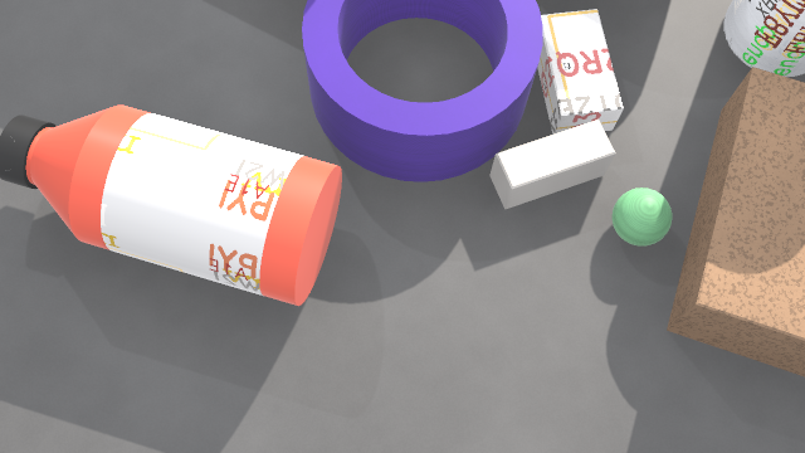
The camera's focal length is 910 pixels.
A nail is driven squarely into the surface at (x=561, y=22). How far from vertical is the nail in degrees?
0

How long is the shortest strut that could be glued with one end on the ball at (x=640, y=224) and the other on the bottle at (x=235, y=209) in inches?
4.9

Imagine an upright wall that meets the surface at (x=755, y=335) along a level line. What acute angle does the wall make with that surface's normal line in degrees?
90

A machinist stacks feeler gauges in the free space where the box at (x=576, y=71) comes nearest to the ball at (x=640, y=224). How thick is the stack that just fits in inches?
1.5

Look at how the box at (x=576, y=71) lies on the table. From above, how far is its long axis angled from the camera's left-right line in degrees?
82

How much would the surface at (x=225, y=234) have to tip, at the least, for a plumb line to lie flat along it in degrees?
53

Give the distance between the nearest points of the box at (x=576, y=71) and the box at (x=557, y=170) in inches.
0.2

